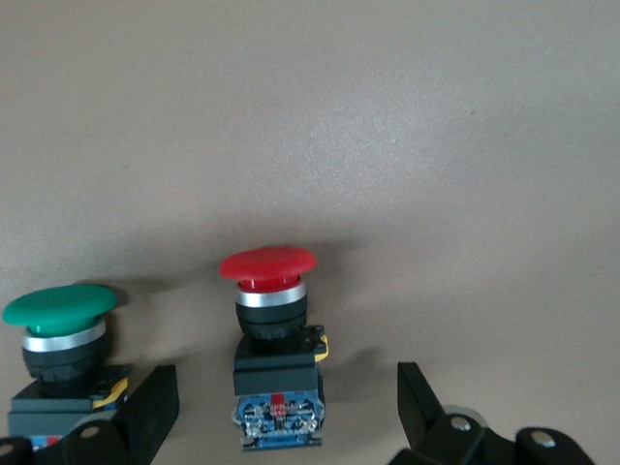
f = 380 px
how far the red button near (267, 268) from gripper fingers Approximately 0.048 metres.
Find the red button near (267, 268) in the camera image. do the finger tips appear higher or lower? Lower.
